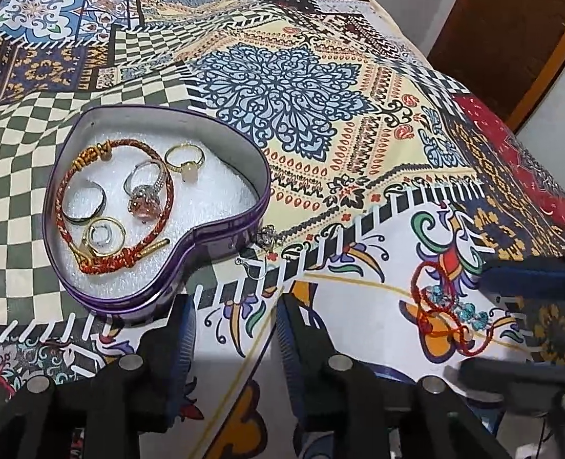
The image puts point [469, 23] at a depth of 136.9 cm.
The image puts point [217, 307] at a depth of 13.2 cm.
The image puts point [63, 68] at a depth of 22.4 cm.
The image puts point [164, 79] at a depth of 19.1 cm.
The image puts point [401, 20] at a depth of 155.3 cm.
